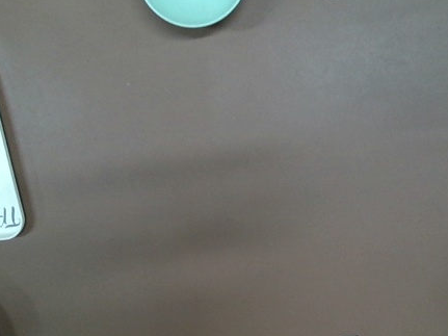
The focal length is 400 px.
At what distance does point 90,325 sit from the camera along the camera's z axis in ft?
2.074

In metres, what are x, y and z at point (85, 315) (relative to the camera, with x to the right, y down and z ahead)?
(-0.217, 0.233, 0.630)

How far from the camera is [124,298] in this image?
0.616m

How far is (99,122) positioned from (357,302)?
0.452m

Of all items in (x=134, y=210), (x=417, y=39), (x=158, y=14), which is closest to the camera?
(x=417, y=39)

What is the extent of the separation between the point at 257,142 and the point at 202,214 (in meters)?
0.131

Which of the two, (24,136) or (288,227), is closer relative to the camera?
(288,227)

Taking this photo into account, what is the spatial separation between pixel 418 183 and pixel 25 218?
1.872ft

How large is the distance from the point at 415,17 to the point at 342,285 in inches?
14.60

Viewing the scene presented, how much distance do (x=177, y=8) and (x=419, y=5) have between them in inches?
11.90

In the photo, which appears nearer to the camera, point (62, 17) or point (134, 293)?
point (62, 17)

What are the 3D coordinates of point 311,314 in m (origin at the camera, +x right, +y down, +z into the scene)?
(0.130, 0.218, 0.576)

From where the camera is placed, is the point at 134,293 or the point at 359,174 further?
the point at 134,293

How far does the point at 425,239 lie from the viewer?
21.14 inches

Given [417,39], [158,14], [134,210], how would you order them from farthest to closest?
[134,210] → [158,14] → [417,39]

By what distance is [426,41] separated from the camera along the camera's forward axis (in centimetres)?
50.2

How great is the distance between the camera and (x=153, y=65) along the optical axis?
559 mm

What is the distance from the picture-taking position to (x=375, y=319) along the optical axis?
563 millimetres

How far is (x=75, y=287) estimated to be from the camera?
0.626 meters

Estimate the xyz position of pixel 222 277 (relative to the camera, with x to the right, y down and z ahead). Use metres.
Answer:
(-0.003, 0.162, 0.588)

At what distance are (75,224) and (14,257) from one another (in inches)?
4.65

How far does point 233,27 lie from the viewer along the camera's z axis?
0.536 metres

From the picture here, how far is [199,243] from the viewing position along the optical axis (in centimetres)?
58.5
